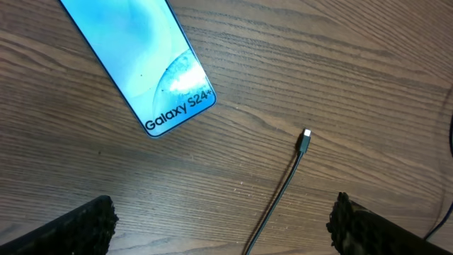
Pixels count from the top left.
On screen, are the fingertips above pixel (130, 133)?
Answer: no
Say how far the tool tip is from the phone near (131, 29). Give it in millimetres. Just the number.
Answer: 169
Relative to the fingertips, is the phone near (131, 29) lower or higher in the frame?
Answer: higher
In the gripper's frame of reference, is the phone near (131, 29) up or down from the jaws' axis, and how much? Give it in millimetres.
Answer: 62 up
